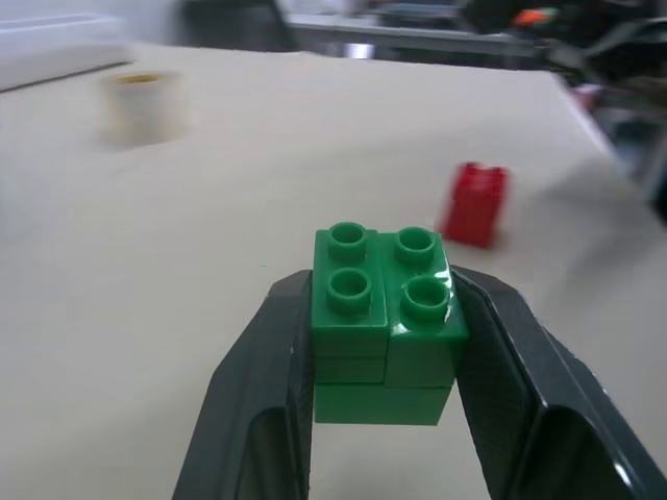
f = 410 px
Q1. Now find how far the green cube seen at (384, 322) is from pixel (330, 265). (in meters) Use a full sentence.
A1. A straight line from pixel (330, 265) to the green cube seen at (384, 322) would be 0.018 m long.

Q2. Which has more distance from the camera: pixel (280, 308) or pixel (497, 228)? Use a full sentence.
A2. In terms of distance to the camera, between pixel (497, 228) and pixel (280, 308) the larger belongs to pixel (497, 228).

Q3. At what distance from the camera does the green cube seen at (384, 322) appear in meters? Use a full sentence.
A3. The distance between the lens and the green cube seen at (384, 322) is 0.075 m.

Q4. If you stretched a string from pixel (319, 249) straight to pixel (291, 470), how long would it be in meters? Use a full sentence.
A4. Pixel (291, 470) lies at a distance from pixel (319, 249) of about 0.044 m.

